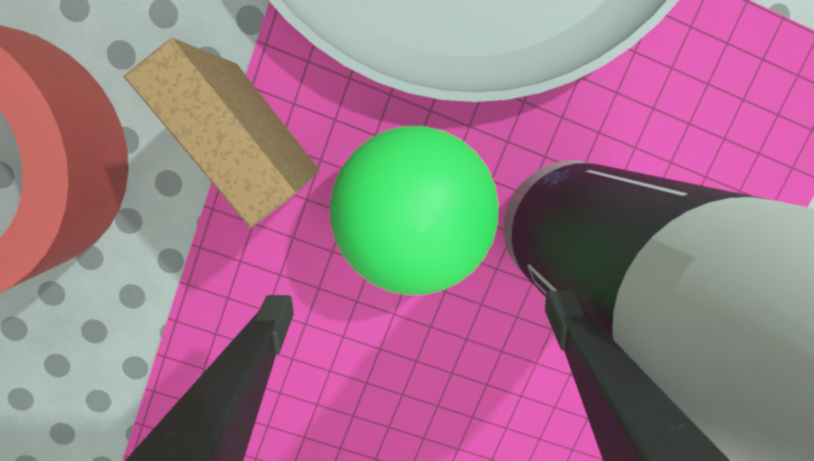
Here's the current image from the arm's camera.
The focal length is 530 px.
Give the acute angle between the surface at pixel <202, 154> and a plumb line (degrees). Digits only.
90
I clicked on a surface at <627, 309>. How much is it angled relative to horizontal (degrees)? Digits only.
90
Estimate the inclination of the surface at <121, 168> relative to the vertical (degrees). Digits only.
0
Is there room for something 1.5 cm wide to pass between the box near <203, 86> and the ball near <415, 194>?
Nope.
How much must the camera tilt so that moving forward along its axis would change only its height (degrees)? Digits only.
12
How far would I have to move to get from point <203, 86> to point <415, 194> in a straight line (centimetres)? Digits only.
7.3
